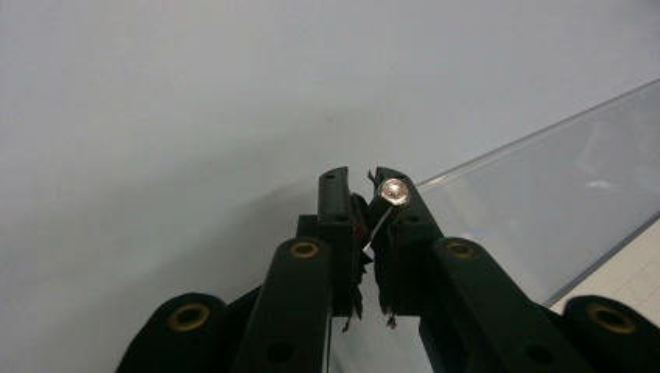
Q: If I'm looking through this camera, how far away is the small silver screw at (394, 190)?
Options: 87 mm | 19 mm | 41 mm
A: 87 mm
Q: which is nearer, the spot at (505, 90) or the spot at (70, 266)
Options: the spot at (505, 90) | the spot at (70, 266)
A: the spot at (70, 266)
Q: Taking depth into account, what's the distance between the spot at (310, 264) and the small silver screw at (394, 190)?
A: 33 mm
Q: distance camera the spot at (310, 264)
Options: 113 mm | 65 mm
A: 65 mm
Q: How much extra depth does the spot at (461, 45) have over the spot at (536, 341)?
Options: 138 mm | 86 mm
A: 138 mm
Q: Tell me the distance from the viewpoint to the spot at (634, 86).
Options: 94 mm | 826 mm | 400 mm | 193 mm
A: 193 mm
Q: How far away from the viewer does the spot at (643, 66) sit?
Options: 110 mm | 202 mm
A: 202 mm
